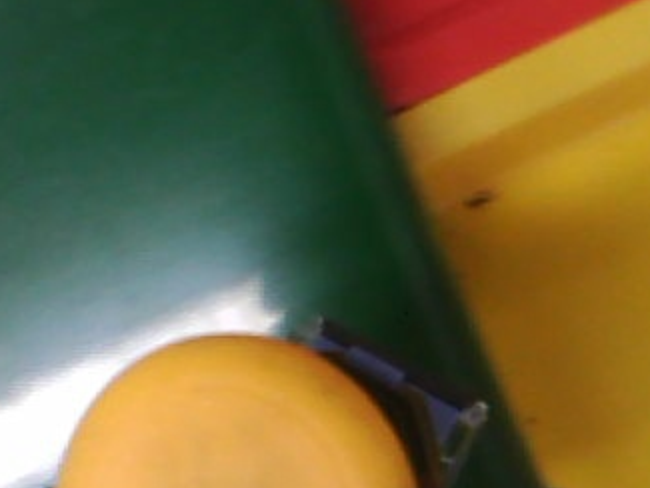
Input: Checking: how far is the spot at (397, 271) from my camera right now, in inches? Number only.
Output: 7.8
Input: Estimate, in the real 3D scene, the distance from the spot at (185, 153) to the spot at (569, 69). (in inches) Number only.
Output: 3.7
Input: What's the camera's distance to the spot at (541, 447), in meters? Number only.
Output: 0.262
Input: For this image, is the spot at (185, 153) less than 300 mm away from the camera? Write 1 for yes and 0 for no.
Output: 1
